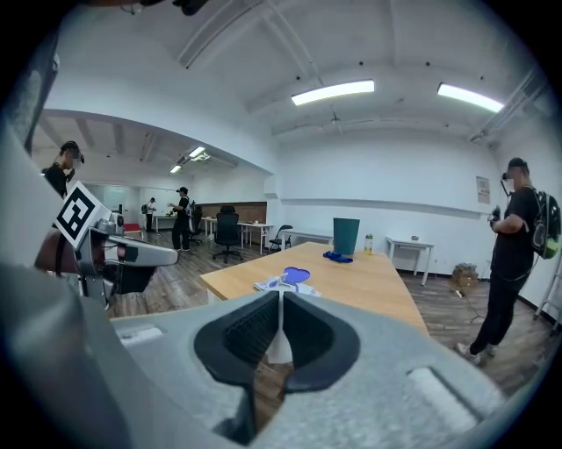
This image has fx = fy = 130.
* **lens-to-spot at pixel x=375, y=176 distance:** 2.33 m
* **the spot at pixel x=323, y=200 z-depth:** 3.02 m
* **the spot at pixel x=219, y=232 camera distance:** 2.71 m
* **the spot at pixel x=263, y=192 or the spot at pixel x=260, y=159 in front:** the spot at pixel x=260, y=159
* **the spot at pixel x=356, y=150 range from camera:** 2.46 m
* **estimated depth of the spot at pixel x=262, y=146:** 2.75 m
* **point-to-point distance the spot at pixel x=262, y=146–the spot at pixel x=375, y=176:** 2.57 m
